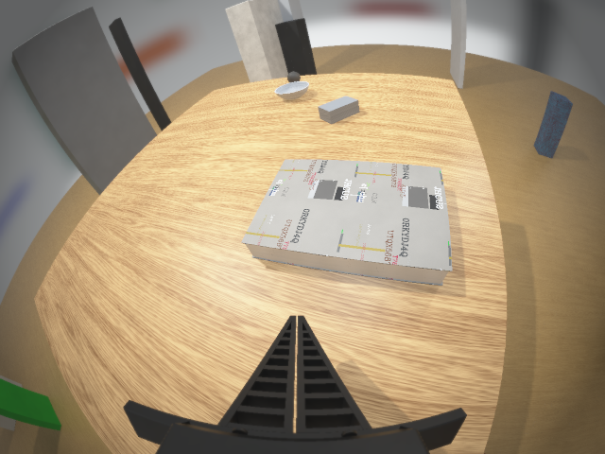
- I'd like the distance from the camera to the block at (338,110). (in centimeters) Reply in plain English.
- The block at (338,110) is at a depth of 41.5 centimeters.
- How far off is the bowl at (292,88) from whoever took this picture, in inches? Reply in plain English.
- Looking through the camera, the bowl at (292,88) is about 22.7 inches away.
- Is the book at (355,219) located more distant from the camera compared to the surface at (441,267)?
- Yes
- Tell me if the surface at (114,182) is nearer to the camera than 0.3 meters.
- No
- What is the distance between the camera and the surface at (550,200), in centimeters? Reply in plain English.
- The surface at (550,200) lies at roughly 82.8 centimeters from the camera.
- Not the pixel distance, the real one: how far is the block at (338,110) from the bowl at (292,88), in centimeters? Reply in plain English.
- In the real scene, the block at (338,110) and the bowl at (292,88) are separated by 24.2 centimeters, point to point.
